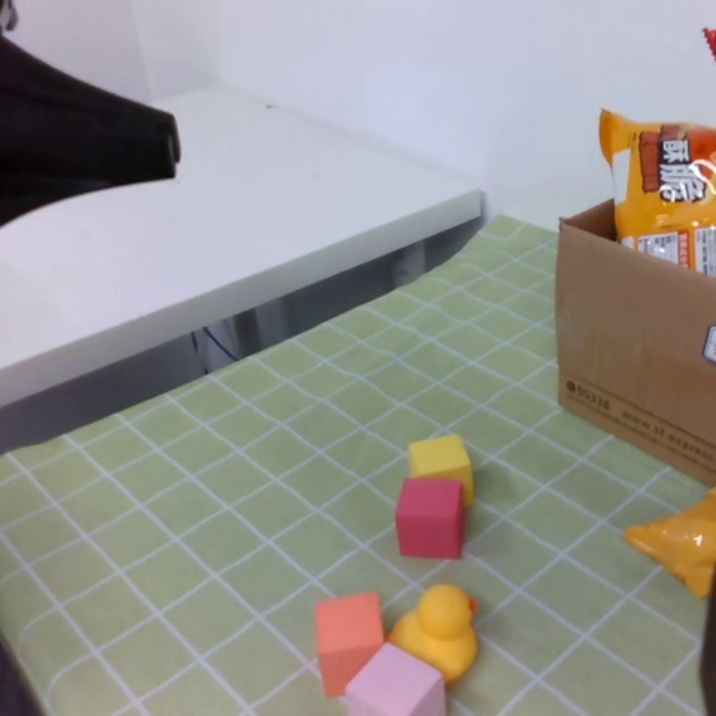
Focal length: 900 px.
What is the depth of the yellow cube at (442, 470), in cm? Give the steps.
Physical size ≈ 4.1 cm
Endpoints: (409, 470), (472, 470)
Size in pixels = 472 - 409 = 63 px
Distance = focal length × physical size / size in pixels = 900 × 4.1 / 63 = 58.6 cm
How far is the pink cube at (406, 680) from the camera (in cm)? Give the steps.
Physical size ≈ 4.5 cm
Endpoints: (352, 680), (443, 680)
Size in pixels = 443 - 352 = 91 px
Distance = focal length × physical size / size in pixels = 900 × 4.5 / 91 = 44.5 cm
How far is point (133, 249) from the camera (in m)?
0.93
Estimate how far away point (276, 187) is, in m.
1.05
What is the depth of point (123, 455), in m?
0.68
